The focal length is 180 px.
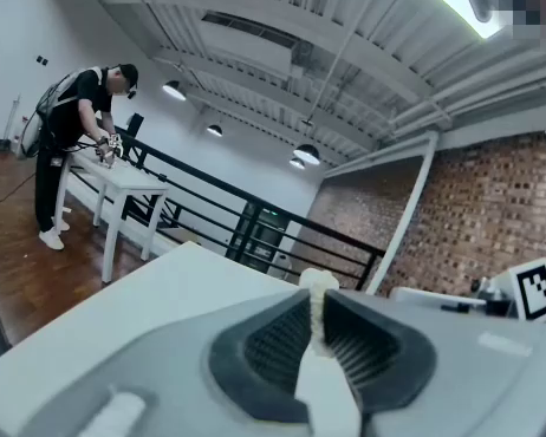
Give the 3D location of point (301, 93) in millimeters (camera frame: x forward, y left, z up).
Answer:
(2781, -458, 2290)

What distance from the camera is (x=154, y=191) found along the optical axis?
51.08 inches

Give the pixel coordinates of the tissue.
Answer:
[314, 285]

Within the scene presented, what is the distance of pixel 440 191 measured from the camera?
1293mm

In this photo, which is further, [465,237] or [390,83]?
[390,83]

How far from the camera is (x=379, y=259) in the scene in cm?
196.3

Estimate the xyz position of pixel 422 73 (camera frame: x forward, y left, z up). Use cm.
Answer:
(112.2, -155.1, 157.3)

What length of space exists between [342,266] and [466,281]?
2.000m

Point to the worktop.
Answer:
(148, 287)

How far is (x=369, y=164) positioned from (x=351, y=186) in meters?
0.637

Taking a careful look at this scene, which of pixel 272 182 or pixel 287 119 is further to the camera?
pixel 272 182

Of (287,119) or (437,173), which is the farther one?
(287,119)

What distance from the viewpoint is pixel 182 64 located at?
2676 mm

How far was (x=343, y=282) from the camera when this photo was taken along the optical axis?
2.501m

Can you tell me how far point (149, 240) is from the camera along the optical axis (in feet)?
5.148

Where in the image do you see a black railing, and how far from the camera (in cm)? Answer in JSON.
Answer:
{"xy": [219, 214], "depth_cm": 561.8}

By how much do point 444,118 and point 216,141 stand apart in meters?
5.448

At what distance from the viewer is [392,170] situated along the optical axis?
7.469 feet

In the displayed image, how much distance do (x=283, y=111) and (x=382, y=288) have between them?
414.6 centimetres

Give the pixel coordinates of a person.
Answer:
[66,118]

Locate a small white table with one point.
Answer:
[123,194]

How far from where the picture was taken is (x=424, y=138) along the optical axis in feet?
4.995
